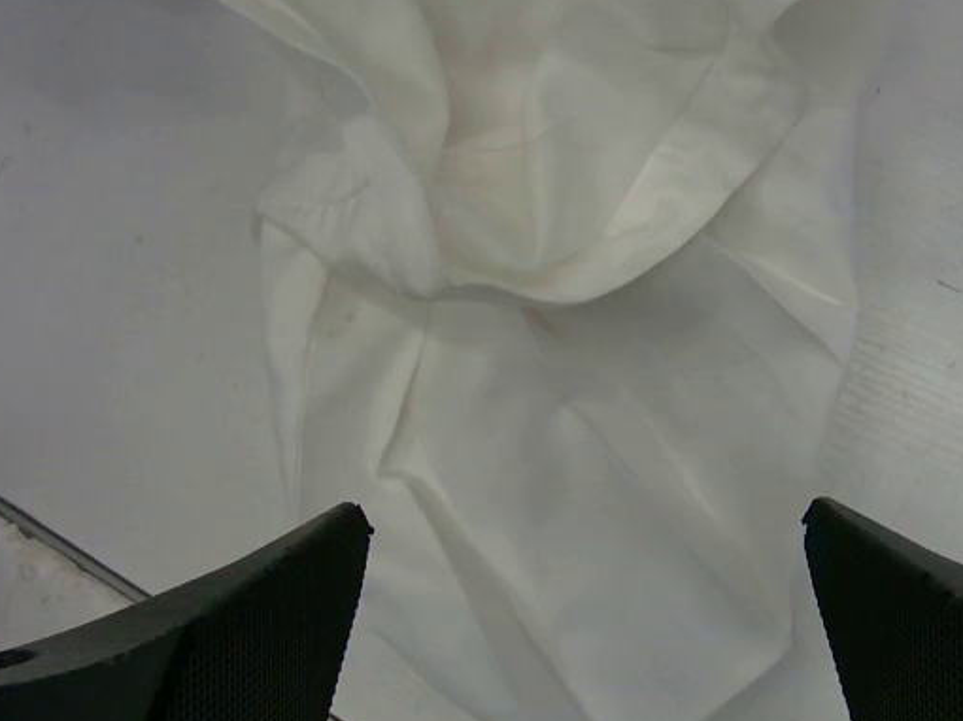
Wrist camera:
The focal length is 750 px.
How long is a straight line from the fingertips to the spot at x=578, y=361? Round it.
About 0.16 metres straight-line.
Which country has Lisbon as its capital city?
Portugal
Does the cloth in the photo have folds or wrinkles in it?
Yes, the cloth has several folds and wrinkles.
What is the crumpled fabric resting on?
A pale, flat surface
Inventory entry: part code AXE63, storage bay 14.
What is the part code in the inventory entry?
The part code is AXE63.
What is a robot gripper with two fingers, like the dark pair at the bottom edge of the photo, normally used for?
It is normally used for grasping and holding objects.
